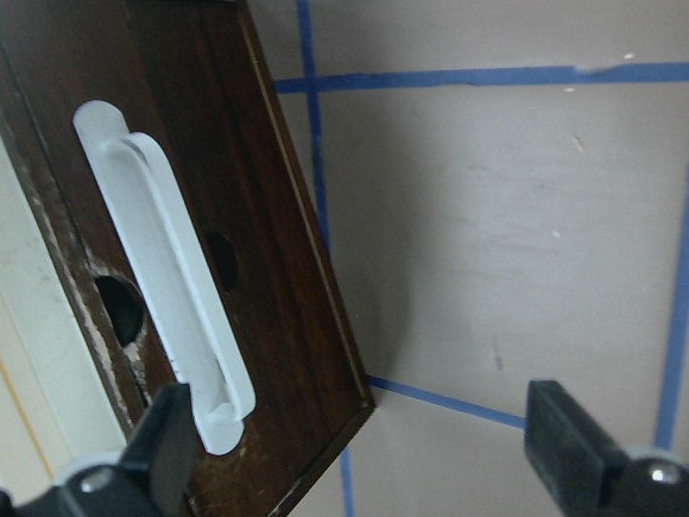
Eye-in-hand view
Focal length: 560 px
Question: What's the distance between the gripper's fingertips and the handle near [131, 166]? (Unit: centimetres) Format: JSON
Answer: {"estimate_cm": 18.1}

